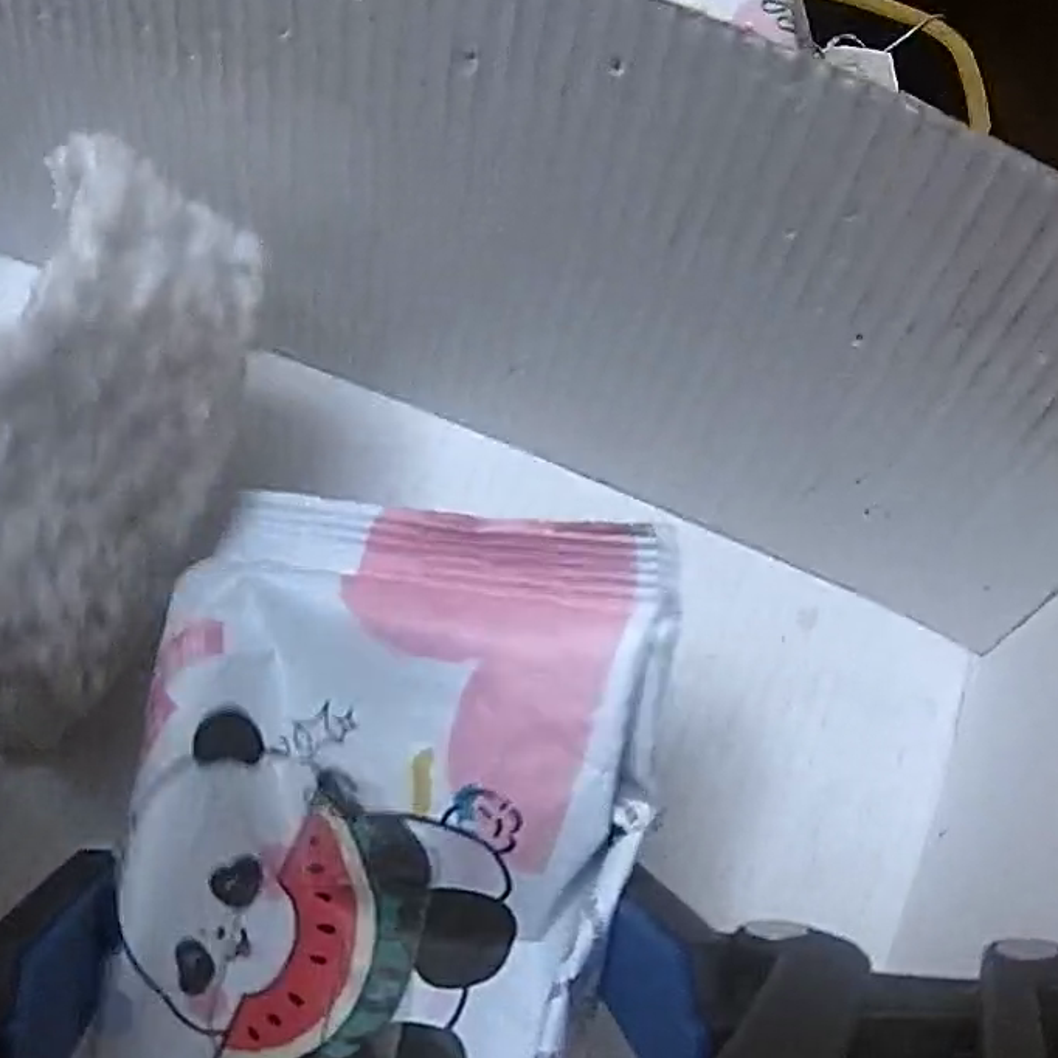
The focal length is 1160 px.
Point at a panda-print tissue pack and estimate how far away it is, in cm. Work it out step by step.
Pixel: (385, 762)
Edge pixels: (130, 809), (612, 921)
Size in the image = sqrt((612 - 130)**2 + (921 - 809)**2) = 495 px
Actual size ~ 5.9 cm
Distance = focal length * actual size / size in the image = 1160 * 5.9 / 495 = 13.8 cm
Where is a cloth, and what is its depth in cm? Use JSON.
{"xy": [73, 450], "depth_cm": 15.9}
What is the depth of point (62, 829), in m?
0.196
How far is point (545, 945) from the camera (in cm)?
12.7
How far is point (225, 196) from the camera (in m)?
0.201
